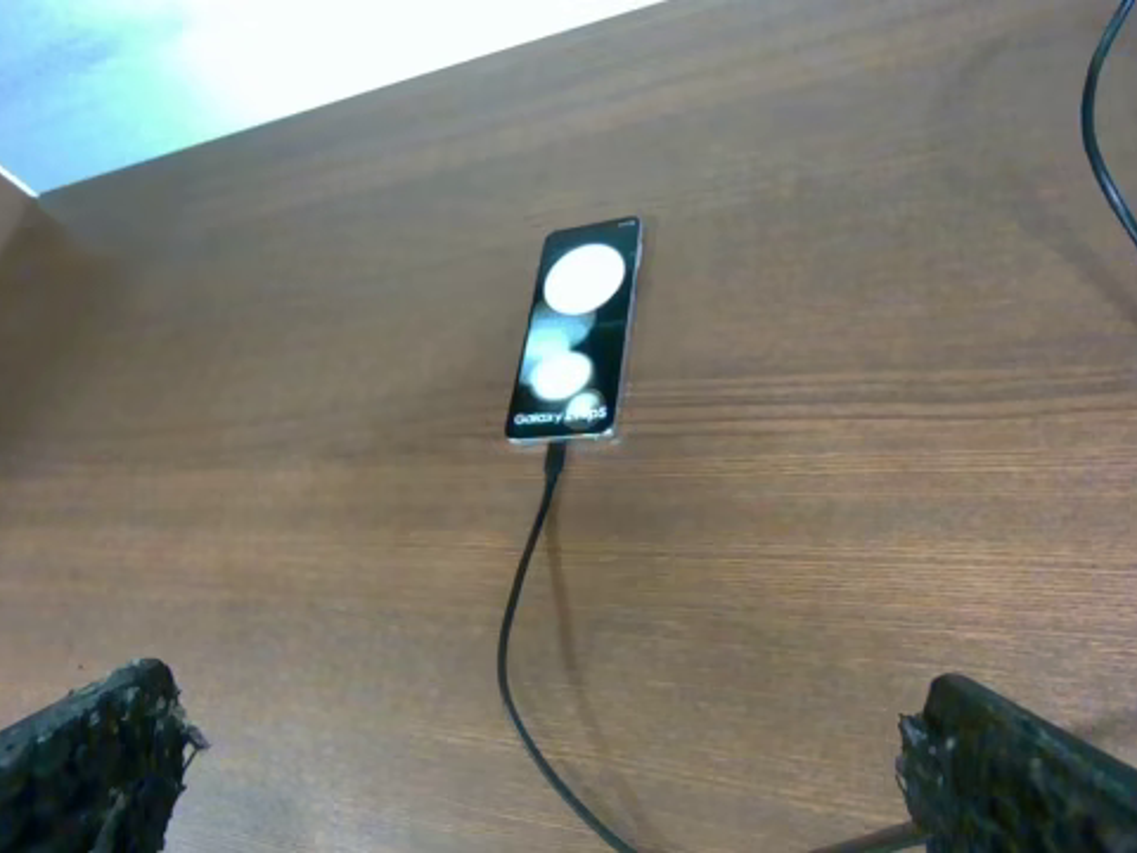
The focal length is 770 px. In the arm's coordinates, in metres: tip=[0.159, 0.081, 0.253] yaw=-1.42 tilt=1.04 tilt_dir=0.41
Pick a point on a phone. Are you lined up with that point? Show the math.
Phone: at (569, 377)
Where the gripper would land if it went straight down: (828, 844)
Offset right in the image ~ -0.110 m
Offset up in the image ~ 0.254 m
Image right, in the arm's axes = (cos(yaw), sin(yaw)) = (cos(-1.42), sin(-1.42)) = (0.150, -0.989)
Image up, in the arm's axes = (-sin(yaw), cos(yaw)) = (0.989, 0.150)
Move = offset right * image right + offset up * image up = -0.110 * (0.150, -0.989) + 0.254 * (0.989, 0.150) = (0.235, 0.147) m
Target = tip + move = (0.159, 0.081) + (0.235, 0.147) = (0.394, 0.228) m
Length of the move = sqrt(0.235**2 + 0.147**2) = 0.277 m
Lined up (within 0.02 m)? 0.277 >= 0.02, so no
